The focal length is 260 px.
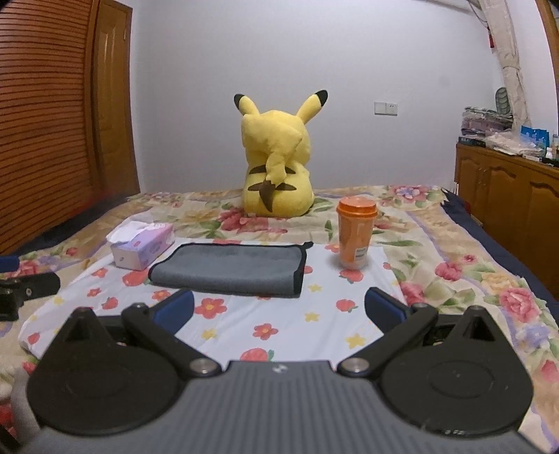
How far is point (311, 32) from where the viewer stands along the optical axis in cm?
141.2

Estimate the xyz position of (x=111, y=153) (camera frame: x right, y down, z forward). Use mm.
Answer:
(-1260, -560, 1568)

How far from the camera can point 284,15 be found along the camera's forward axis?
1.37 m

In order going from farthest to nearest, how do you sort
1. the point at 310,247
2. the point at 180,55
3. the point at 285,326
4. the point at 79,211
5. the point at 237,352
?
the point at 180,55
the point at 79,211
the point at 310,247
the point at 285,326
the point at 237,352

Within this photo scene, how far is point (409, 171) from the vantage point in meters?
1.71

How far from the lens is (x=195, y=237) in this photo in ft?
2.41

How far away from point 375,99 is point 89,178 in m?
1.76

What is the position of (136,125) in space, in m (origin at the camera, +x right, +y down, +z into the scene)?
(-1.202, -0.854, 1.791)

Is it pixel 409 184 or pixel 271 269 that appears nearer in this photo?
pixel 271 269

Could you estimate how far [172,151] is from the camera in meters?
1.85

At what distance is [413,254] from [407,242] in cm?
6.5

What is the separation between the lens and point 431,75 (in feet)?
4.58

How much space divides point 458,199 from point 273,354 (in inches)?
39.96

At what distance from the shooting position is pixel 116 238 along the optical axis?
0.51 metres

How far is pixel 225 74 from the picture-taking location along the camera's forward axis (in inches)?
62.56

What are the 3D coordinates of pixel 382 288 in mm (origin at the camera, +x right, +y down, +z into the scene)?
(187, 110, 441)

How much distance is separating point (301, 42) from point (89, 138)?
1.46m

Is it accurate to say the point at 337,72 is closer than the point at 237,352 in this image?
No

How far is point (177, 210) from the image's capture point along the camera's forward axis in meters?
0.97

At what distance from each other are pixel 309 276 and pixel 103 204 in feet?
2.97

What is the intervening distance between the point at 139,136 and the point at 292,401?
2273mm

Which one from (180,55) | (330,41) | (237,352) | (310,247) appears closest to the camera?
(237,352)

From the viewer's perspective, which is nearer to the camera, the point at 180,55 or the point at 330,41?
the point at 330,41
